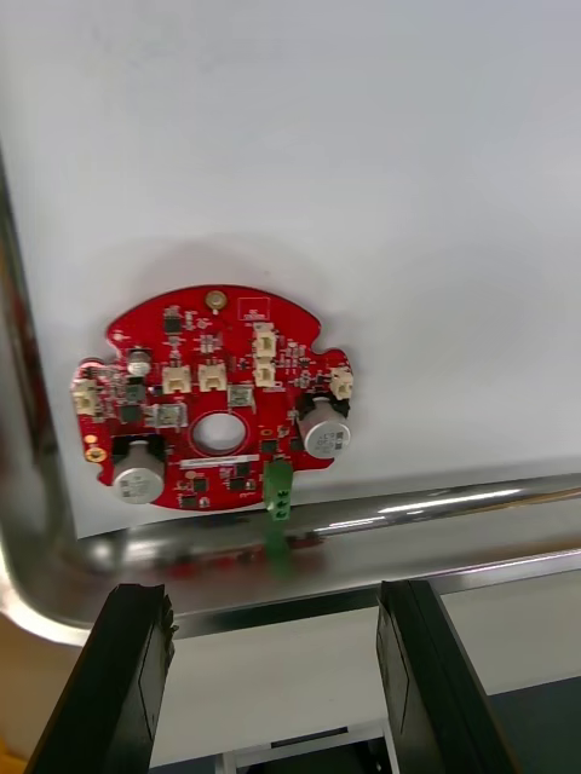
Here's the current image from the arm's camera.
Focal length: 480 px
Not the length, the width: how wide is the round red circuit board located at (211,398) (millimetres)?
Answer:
It's about 89 millimetres across.
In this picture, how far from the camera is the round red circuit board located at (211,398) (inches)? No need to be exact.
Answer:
I'd say 6 inches.
